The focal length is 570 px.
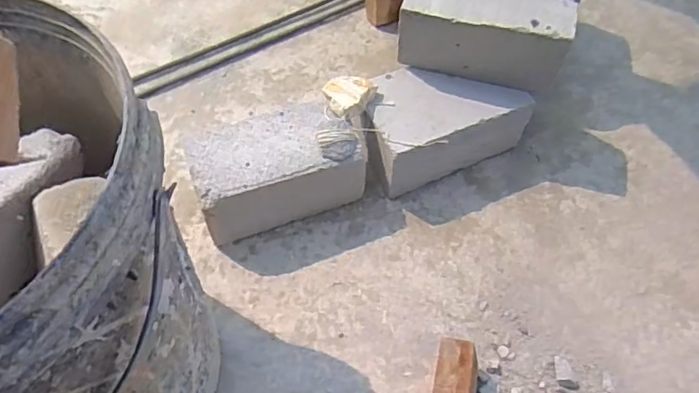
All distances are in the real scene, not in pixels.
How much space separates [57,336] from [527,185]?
613 millimetres

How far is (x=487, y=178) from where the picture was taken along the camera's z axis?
0.77 meters

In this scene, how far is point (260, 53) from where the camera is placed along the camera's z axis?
0.90 meters

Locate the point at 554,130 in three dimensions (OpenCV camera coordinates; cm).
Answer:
(29.4, -9.6, 81.2)

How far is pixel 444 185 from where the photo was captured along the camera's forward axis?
765 mm

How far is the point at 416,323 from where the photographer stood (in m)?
0.66

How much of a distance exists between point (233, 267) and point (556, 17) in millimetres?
480

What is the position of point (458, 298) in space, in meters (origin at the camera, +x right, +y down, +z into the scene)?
(0.126, 0.117, 0.671)

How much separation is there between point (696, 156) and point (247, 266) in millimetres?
626

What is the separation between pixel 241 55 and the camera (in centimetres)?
89.3

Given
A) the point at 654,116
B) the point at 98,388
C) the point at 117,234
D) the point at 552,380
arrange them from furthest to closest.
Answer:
the point at 654,116 → the point at 552,380 → the point at 98,388 → the point at 117,234

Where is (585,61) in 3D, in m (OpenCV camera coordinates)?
(0.364, -0.209, 0.868)

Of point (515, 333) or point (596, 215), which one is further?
point (596, 215)

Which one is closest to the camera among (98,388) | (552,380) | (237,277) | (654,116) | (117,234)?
(117,234)

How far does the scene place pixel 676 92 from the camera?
858 millimetres

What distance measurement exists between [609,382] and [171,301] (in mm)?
461

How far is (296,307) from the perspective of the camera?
2.179 ft

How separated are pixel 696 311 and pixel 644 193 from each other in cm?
16.3

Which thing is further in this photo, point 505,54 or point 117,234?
point 505,54

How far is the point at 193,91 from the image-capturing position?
853mm

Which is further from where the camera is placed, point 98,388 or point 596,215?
point 596,215

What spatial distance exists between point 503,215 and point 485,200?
0.03 m

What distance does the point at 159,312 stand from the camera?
414mm
